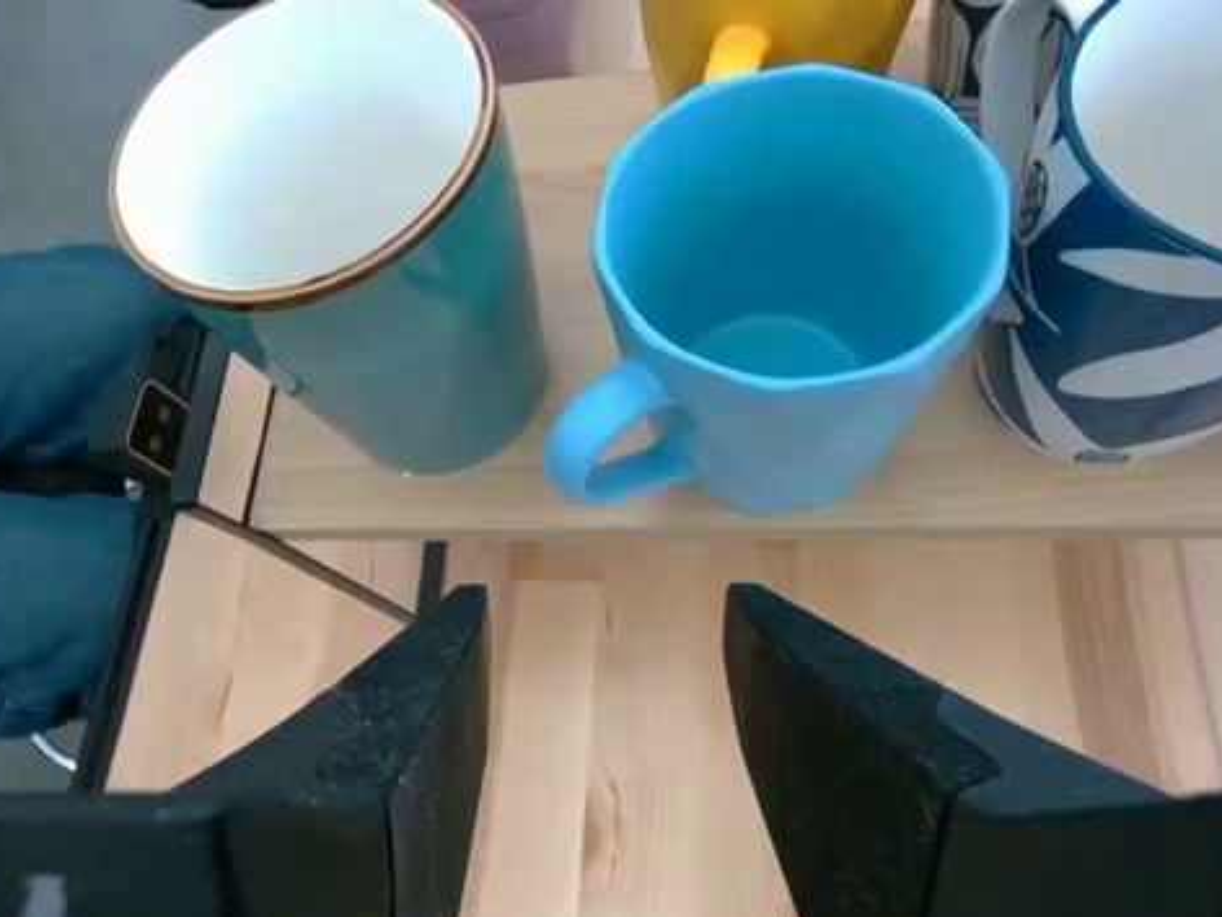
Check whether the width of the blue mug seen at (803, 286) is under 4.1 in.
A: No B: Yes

B

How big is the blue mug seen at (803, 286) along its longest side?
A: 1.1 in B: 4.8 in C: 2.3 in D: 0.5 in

B

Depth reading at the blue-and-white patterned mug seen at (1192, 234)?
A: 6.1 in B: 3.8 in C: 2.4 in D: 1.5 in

A

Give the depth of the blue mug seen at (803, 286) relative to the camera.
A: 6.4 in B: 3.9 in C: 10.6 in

C

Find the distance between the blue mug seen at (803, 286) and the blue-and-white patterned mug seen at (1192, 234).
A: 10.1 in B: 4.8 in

B

